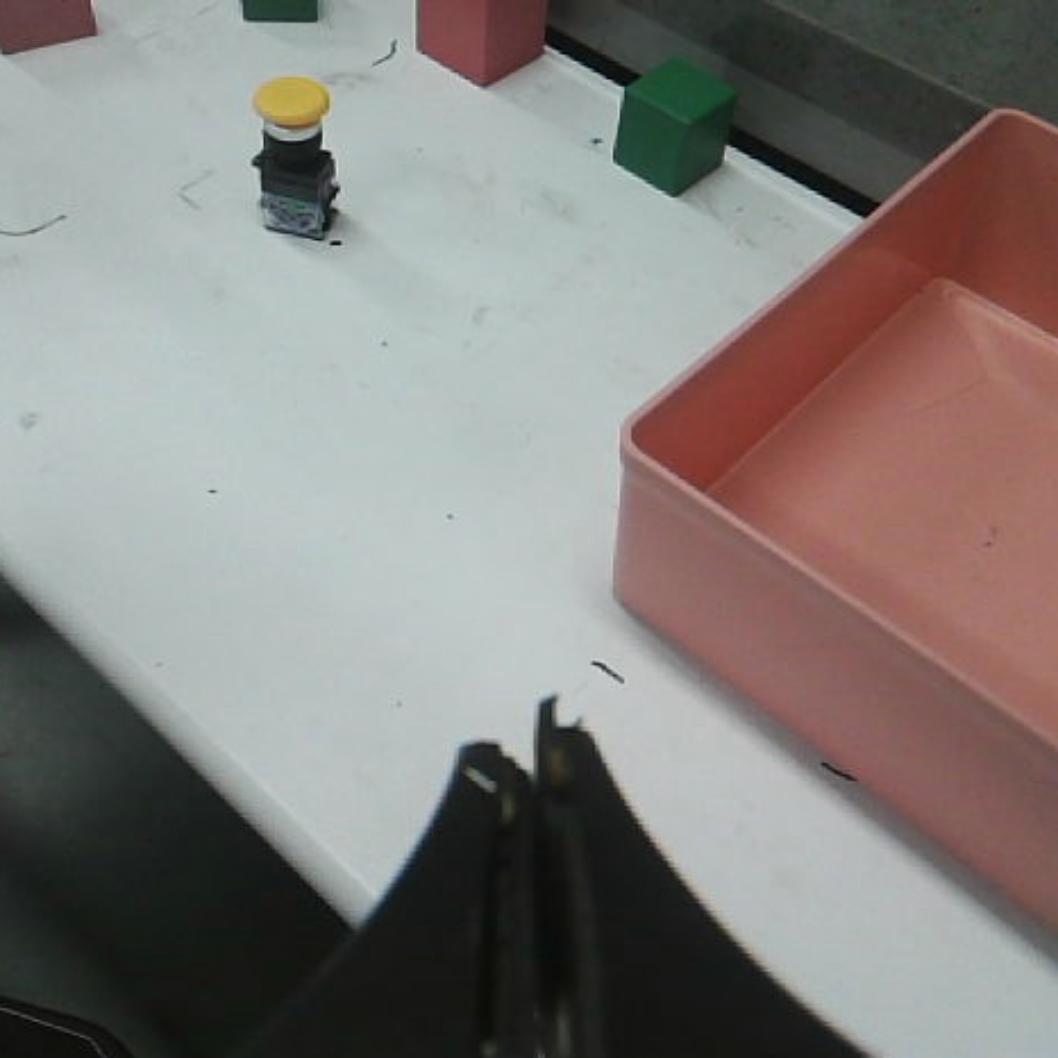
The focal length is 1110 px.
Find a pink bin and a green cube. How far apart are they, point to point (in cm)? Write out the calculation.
Pink bin: at (931, 509), depth ≈ 52.3 cm
Green cube: at (675, 126), depth ≈ 62.5 cm
Difference across the image ≈ 23.8 cm
Depth difference = 62.5 - 52.3 = 10.2 cm
Straight-line distance = √(difference across the image² + depth difference²) = √(23.8² + 10.2²) = 25.9 cm
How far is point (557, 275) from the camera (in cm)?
61.1
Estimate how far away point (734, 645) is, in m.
0.44
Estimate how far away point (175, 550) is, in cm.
48.1
